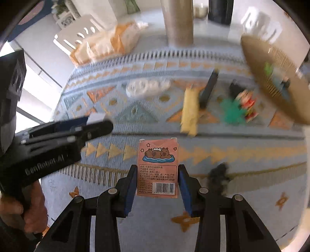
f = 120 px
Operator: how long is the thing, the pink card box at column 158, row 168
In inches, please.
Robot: 2.2in
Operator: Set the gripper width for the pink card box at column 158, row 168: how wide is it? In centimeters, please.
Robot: 3.9cm
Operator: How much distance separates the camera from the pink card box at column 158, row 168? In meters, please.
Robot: 0.110m
